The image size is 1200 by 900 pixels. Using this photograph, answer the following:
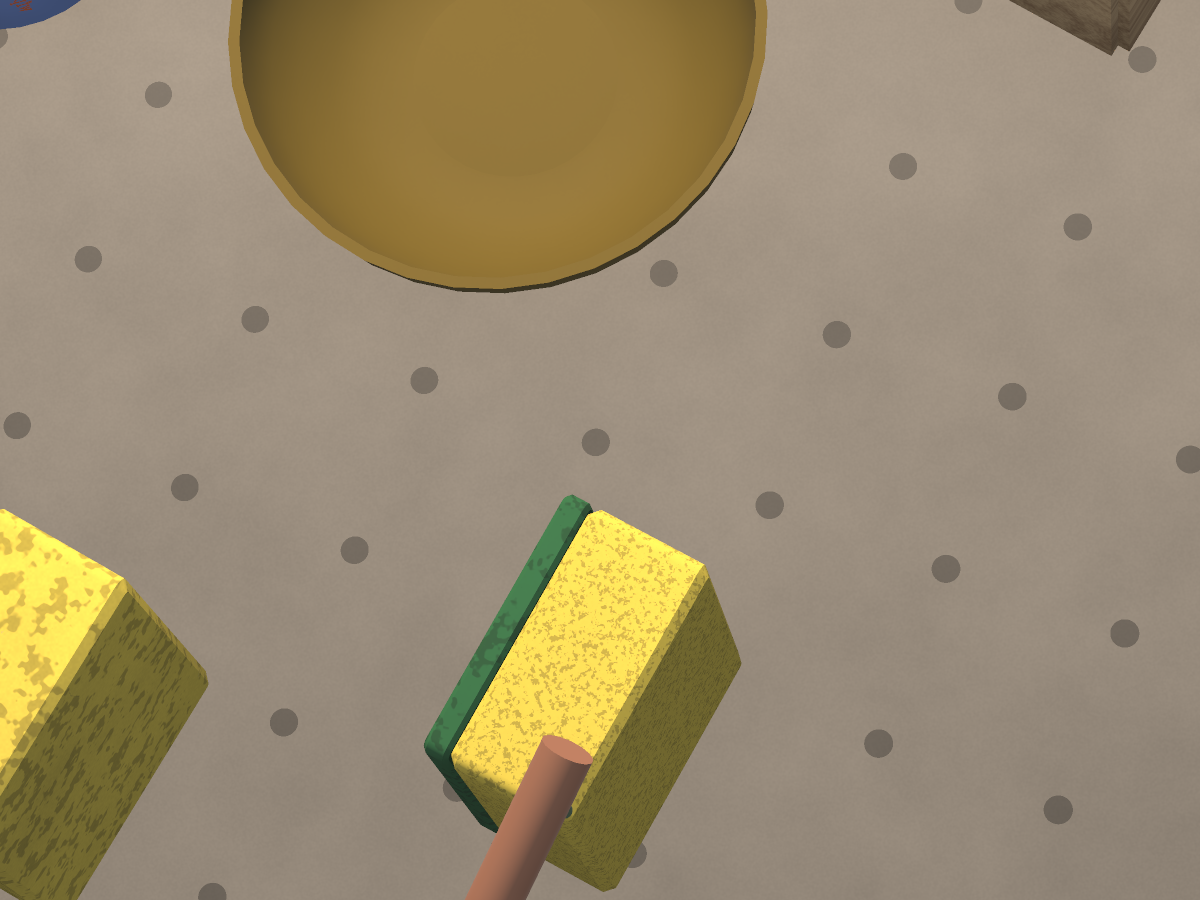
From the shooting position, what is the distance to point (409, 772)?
1.279 meters

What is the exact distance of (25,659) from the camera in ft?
3.299

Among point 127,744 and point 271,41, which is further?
point 271,41

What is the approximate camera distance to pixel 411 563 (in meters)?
1.292

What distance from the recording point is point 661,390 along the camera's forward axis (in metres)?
1.296

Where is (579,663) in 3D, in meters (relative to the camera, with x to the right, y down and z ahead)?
(-0.004, 0.044, 1.013)

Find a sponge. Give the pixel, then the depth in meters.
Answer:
(593,680), 1.012 meters

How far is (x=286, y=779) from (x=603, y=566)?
0.283m

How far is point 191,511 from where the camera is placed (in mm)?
1302

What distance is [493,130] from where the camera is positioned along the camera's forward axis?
1.314 metres

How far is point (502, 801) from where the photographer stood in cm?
102.5

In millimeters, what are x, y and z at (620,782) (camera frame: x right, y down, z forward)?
(4, 70, 1038)

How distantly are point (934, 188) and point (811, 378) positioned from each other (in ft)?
0.200

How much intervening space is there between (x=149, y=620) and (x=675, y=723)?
11.8cm

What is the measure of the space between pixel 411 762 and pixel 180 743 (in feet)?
0.202

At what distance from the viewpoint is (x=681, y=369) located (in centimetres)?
129.7

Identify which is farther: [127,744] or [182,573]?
[182,573]
